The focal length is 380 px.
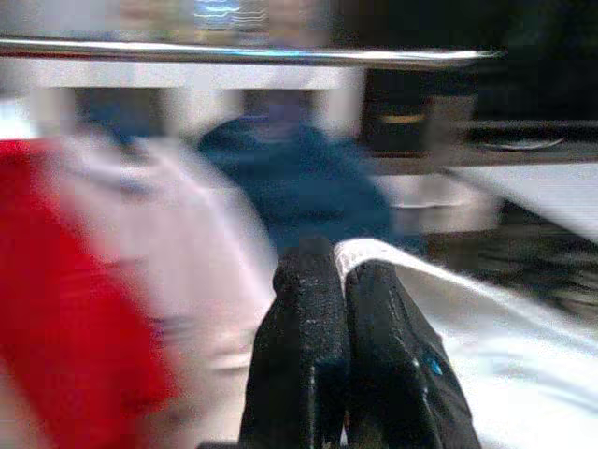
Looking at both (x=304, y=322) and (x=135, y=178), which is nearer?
(x=304, y=322)

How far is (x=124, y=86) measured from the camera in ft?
2.67

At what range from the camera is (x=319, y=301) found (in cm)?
6.6

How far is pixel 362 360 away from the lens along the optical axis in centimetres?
6.2

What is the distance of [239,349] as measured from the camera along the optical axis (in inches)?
15.84

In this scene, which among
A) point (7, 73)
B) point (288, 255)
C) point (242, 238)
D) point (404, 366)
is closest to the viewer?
point (404, 366)

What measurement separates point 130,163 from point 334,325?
0.37m

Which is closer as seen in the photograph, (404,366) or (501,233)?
(404,366)

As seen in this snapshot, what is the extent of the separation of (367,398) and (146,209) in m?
0.37

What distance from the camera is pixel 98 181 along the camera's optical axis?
408 millimetres

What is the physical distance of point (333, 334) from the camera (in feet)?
0.20

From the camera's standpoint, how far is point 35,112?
0.81m

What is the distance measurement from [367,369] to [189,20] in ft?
3.24

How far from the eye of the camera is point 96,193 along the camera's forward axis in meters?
0.41

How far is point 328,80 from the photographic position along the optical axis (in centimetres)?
90.1

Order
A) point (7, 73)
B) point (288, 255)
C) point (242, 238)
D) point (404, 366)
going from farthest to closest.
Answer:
point (7, 73), point (242, 238), point (288, 255), point (404, 366)

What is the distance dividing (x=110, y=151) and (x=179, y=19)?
629 millimetres

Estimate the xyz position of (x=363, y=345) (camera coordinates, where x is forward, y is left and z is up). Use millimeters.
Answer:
(63, -10, -20)

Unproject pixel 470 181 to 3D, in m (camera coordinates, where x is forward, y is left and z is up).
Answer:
(0.789, -0.349, 0.088)

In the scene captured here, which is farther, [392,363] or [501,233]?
[501,233]

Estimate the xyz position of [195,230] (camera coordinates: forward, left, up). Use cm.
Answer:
(36.9, 10.4, -0.7)

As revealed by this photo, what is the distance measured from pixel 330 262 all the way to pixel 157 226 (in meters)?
0.35
